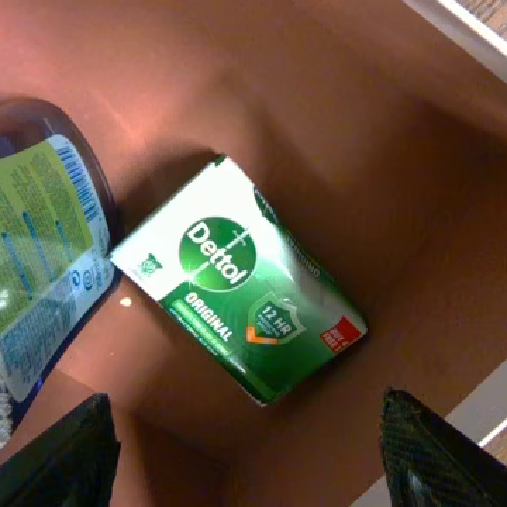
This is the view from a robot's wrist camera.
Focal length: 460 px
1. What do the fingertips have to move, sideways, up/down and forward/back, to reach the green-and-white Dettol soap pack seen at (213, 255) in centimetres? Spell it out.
Left by one centimetre, up by zero centimetres, forward by eight centimetres.
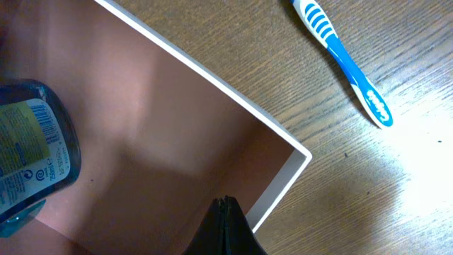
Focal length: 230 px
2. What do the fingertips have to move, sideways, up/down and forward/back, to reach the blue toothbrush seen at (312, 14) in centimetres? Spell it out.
Right by five centimetres, up by seven centimetres, forward by nine centimetres.
